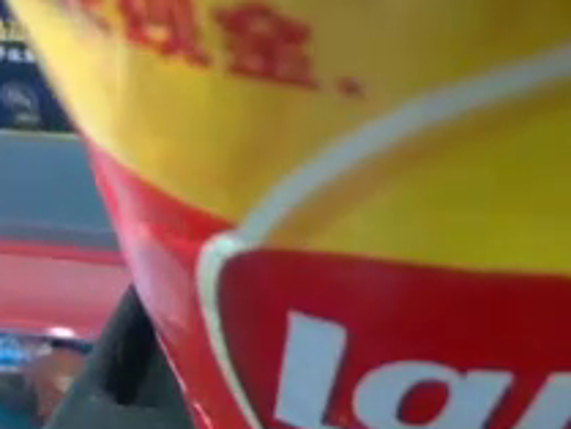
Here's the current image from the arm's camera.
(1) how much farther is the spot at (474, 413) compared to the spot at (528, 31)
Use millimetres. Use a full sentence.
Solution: The front-to-back separation from the spot at (528, 31) back to the spot at (474, 413) is 21mm.
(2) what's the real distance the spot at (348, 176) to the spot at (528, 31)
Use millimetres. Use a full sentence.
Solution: The straight-line distance between the spot at (348, 176) and the spot at (528, 31) is 12mm.
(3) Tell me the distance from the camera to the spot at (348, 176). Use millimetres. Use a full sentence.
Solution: The distance from the camera to the spot at (348, 176) is 44mm.
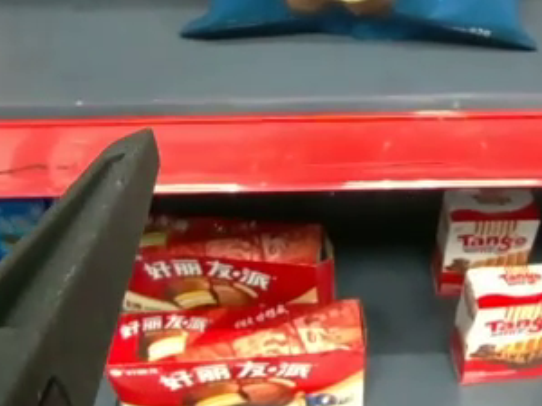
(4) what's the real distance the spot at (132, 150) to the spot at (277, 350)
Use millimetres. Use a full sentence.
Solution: The straight-line distance between the spot at (132, 150) and the spot at (277, 350) is 467mm.
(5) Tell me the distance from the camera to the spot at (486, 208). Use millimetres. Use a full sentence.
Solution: The distance from the camera to the spot at (486, 208) is 605mm.
